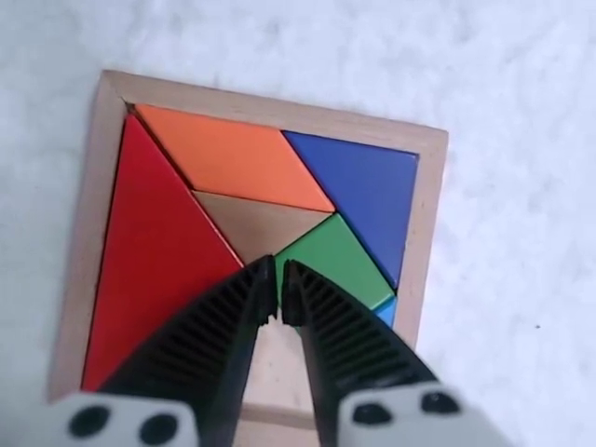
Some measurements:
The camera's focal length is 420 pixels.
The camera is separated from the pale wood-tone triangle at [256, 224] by 14.3 cm.
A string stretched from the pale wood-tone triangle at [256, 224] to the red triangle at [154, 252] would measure 3.6 cm.
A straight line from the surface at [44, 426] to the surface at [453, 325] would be 12.8 cm long.
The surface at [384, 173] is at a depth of 14.4 cm.
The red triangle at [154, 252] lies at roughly 14.3 cm from the camera.
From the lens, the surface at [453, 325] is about 15.1 cm away.
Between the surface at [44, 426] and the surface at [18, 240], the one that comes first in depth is the surface at [44, 426].
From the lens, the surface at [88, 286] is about 14.4 cm away.
